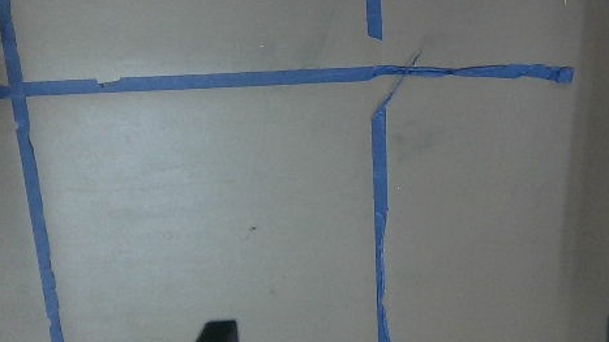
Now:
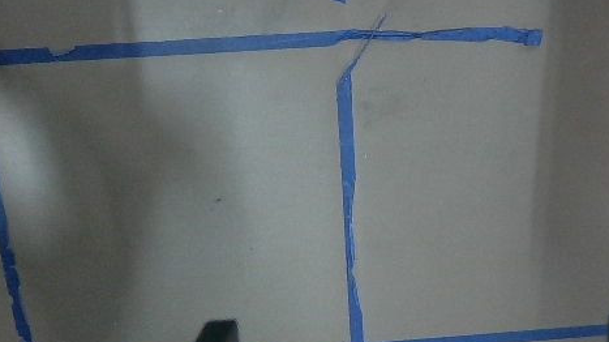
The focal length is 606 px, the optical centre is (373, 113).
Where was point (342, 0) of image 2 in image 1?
[378, 37]
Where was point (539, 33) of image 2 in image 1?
[570, 70]
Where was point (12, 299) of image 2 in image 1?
[50, 321]
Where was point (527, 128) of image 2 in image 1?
[557, 163]
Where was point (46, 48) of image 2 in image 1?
[93, 80]
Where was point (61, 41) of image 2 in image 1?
[108, 72]
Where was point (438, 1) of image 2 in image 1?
[472, 39]
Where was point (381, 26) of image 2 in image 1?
[416, 62]
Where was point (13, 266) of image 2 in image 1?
[53, 290]
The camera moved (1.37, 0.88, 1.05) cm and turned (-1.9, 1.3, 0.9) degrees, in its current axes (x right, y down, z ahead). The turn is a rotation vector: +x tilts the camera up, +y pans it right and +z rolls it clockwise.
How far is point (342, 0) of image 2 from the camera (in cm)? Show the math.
In image 1: (378, 37)
Lens distortion: small
With the camera's turn undone = (378, 37) rotated by (1.9, -1.3, -0.9) degrees = (363, 17)
Parallax in x = 363 - 342 = 21 px
Pixels from centre = 363 - 373 = -10 px
Depth = (focal length · move right - pixels from centre · move ahead) / parallax = (606 · 1.37 - (-10) · 1.05) / 21 = (830.22 - (-10.5)) / 21 = 840.72 / 21 = 40.0 cm
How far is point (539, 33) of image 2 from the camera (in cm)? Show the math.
In image 1: (570, 70)
Lens distortion: small
With the camera's turn undone = (570, 70) rotated by (1.9, -1.3, -0.9) degrees = (555, 47)
Parallax in x = 555 - 539 = 16 px
Pixels from centre = 555 - 373 = 182 px
Depth = (focal length · move right - pixels from centre · move ahead) / parallax = (606 · 1.37 - 182 · 1.05) / 16 = (830.22 - 191.1) / 16 = 639.12 / 16 = 39.9 cm
